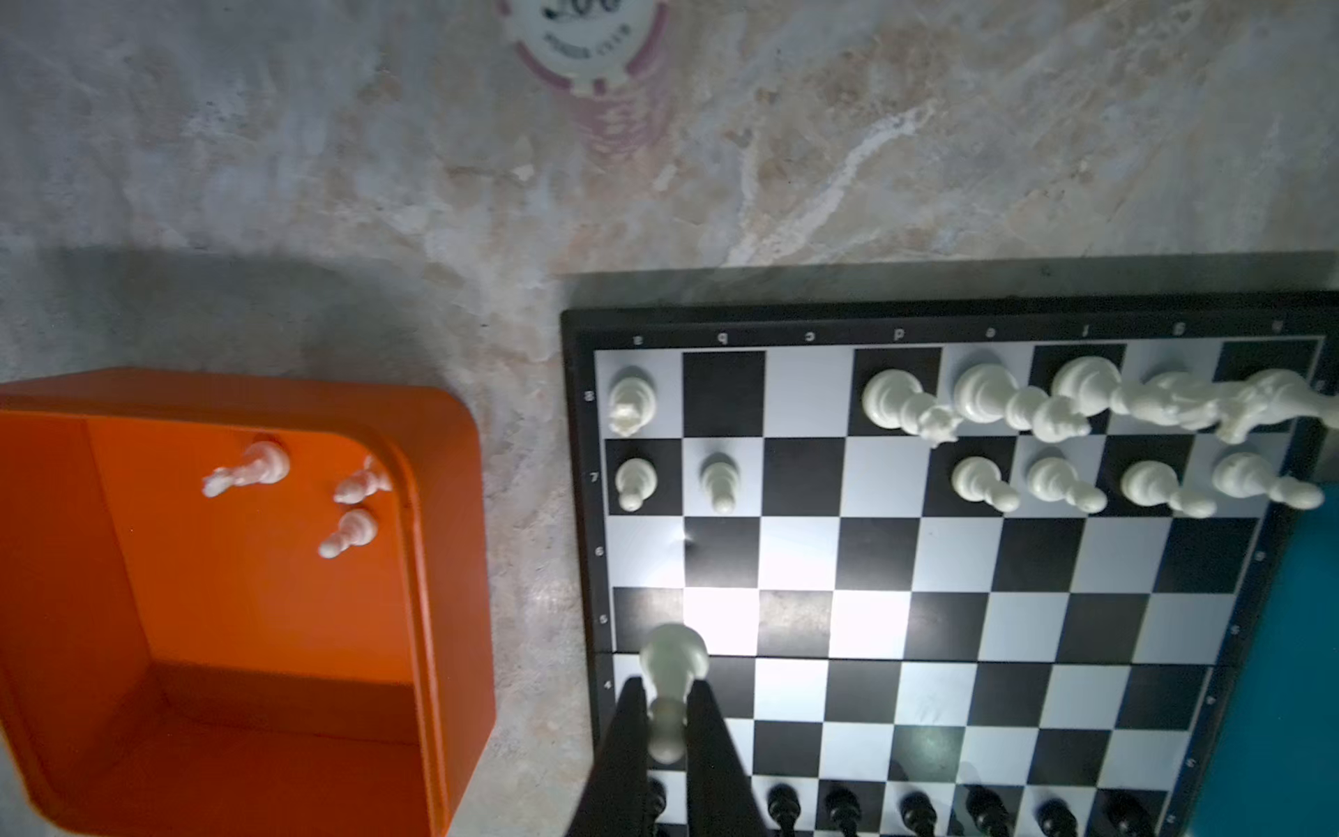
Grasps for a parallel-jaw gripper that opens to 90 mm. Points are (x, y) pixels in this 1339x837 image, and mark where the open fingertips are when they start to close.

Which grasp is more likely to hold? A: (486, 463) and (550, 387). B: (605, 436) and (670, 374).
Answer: B

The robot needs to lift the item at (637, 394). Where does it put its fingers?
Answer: [[606, 437], [665, 363]]

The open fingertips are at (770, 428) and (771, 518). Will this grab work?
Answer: No

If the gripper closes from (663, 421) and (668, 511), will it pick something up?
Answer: No

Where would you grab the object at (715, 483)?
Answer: [[678, 489], [766, 476]]

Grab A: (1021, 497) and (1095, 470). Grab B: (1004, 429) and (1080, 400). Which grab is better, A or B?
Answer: A

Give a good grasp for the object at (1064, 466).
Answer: [[1024, 522], [1086, 439]]

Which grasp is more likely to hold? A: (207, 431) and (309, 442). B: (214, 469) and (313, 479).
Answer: B

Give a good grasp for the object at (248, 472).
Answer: [[257, 429], [268, 498]]

